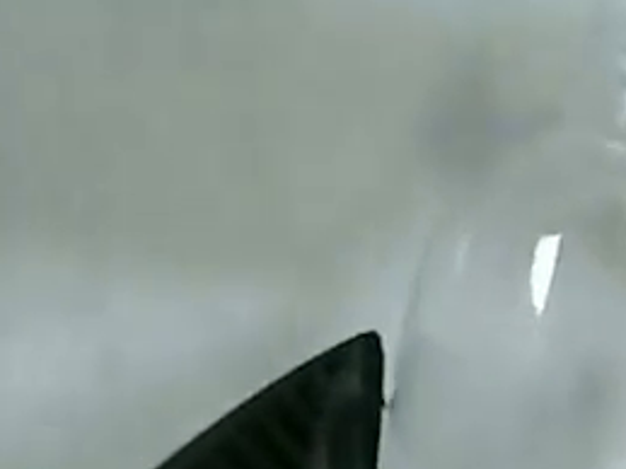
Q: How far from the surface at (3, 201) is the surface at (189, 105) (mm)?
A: 25
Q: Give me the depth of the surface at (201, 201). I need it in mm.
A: 134
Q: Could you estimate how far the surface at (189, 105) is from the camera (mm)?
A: 130
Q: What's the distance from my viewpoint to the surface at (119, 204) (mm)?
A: 134
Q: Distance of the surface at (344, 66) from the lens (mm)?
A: 127
